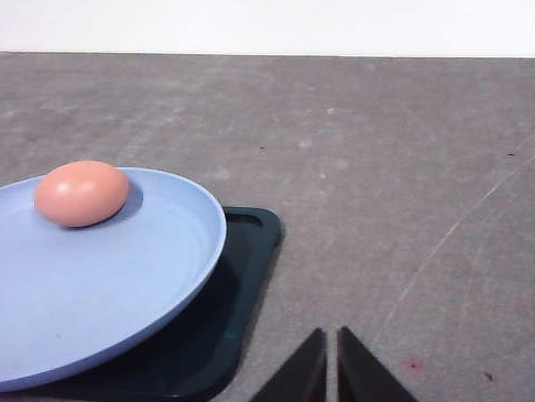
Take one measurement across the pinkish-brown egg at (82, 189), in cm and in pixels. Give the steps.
True size ≈ 4.5 cm
Edge pixels: (82, 161), (82, 226)
Size in pixels = 226 - 161 = 65 px
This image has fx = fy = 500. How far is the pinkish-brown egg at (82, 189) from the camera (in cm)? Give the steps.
Distance = focal length × true size / size in pixels = 500 × 4.5 / 65 = 34.6 cm
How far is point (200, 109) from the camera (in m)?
0.543
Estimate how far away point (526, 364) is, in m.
0.257
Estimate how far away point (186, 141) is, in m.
0.478
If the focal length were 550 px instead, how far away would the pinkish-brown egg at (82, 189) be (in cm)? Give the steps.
Distance = focal length × true size / size in pixels = 550 × 4.5 / 65 = 38.1 cm
